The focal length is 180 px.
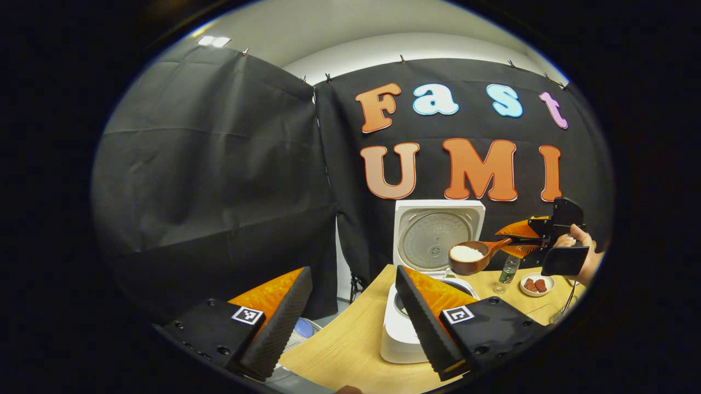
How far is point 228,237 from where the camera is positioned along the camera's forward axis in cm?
48.4

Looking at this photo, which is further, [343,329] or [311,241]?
[311,241]

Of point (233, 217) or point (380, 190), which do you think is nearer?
point (233, 217)

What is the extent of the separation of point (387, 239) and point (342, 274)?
0.502 m

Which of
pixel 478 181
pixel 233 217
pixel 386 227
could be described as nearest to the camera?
pixel 233 217

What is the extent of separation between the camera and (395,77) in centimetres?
76.5

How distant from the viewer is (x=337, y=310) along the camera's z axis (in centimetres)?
115.4

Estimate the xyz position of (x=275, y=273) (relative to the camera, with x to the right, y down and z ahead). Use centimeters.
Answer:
(-32.5, 37.1, 66.1)

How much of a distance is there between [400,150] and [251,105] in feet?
2.527

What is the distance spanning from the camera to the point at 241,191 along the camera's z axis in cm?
55.9

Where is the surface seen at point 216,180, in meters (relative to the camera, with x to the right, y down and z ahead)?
(-0.454, -0.072, 0.470)

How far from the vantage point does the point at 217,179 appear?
474 mm

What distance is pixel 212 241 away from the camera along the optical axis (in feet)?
1.402

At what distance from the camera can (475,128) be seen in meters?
0.581

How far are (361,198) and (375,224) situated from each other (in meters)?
0.197

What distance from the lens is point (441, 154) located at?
70.1cm

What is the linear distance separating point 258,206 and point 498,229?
103.6 centimetres

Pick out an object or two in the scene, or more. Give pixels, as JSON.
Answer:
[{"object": "white rice cooker", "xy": [402, 336]}, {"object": "spoon", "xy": [468, 257]}]
